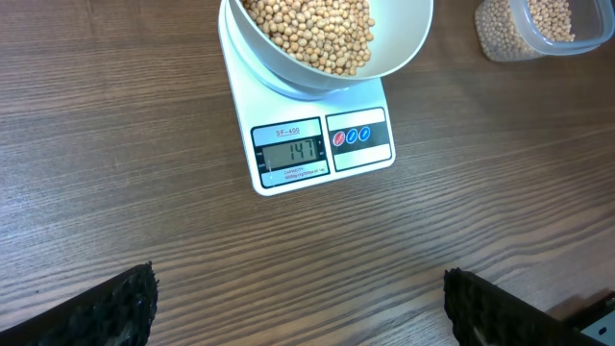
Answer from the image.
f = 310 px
Relative to where the gripper currently aims, the bowl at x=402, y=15 lies 8.3 cm right and 7.7 cm up.
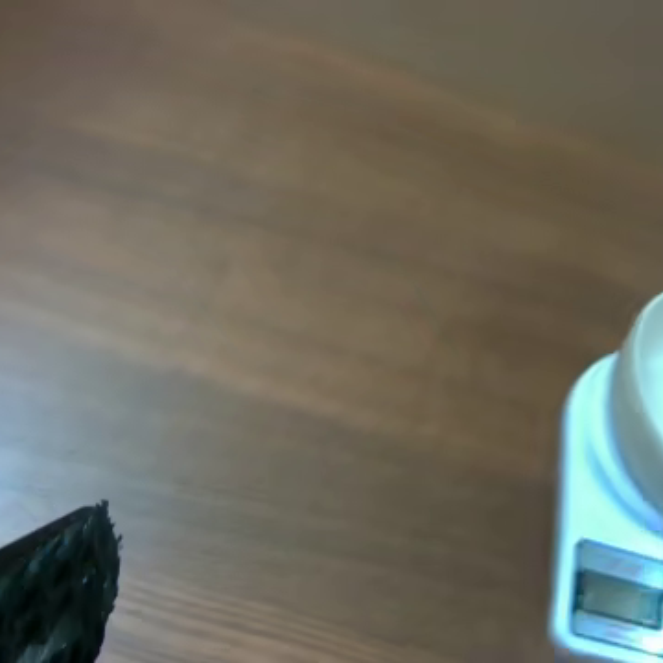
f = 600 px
Relative to where the gripper currently aims, the scale at x=617, y=619 lies 12.4 cm right and 23.6 cm down.
